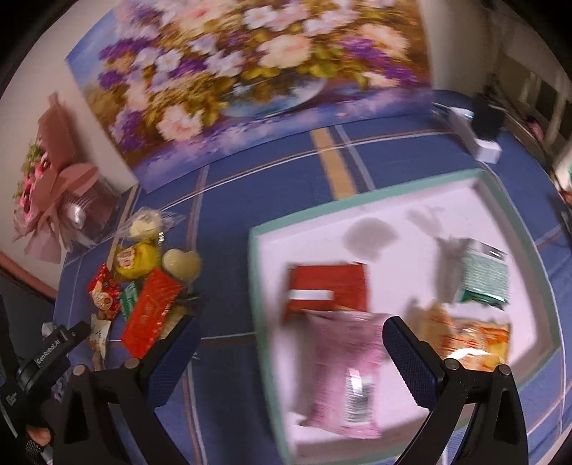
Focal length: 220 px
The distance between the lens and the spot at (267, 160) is 0.312 metres.
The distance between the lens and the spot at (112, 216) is 0.391 metres.
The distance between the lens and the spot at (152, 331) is 0.193 metres.
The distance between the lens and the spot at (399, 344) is 0.083 metres.
